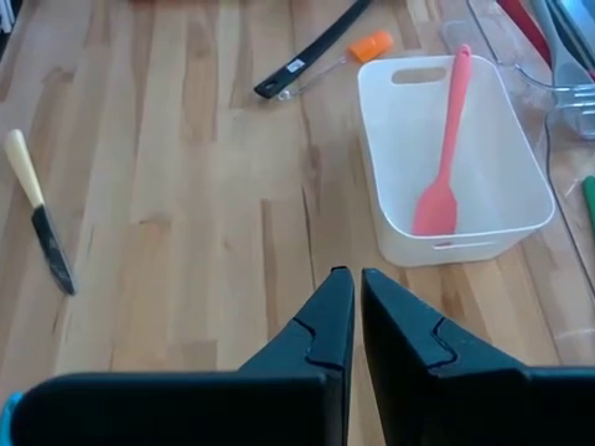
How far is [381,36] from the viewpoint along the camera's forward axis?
1.699ft

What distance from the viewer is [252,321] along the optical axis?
14.07 inches

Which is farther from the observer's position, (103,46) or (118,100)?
(103,46)

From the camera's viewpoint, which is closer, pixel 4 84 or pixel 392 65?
pixel 392 65

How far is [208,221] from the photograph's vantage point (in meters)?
0.407

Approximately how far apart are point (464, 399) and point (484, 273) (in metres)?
0.355

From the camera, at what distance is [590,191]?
39.3 cm

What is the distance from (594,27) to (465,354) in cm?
62.4

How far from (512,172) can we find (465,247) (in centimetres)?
9.3

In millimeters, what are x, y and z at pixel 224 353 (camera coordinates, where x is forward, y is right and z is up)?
(345, -60, -110)

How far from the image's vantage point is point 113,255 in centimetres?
39.3

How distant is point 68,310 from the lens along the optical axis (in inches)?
14.56

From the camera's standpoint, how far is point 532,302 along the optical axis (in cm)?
35.0

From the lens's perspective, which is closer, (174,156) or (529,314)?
(529,314)

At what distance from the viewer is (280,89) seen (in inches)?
18.77

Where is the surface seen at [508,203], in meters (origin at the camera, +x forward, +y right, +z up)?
(0.369, 0.200, 0.018)

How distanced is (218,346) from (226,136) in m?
0.228
